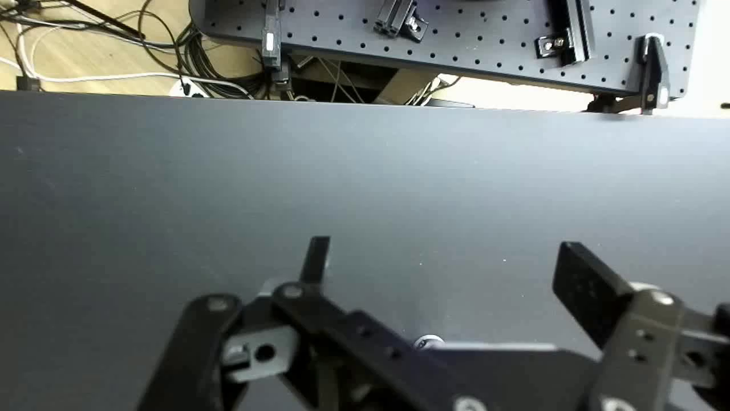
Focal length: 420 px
### Give me the depth of pixel (607, 125). A rough figure will do.
60 centimeters, roughly.

### How much distance separates the camera from the perforated black mounting board at (455, 40)? A rough figure will do.
The depth is 59 centimeters.

### Not the pixel distance, the real one: how far is pixel (86, 282) from the perforated black mounting board at (455, 40)? A rough figure will do.
About 58 centimeters apart.

### Camera distance of pixel (203, 160)? A rough figure will do.
Estimated at 53 centimeters.

### Which is farther out, pixel (140, 229) or pixel (611, 222)?
I'd go with pixel (611, 222).

### What distance separates pixel (611, 222) from pixel (203, 160)? A rough figure will do.
Straight line: 57 centimeters.

### How far from the camera would you say pixel (278, 41) is? A rough figure will do.
It's about 57 centimeters away.

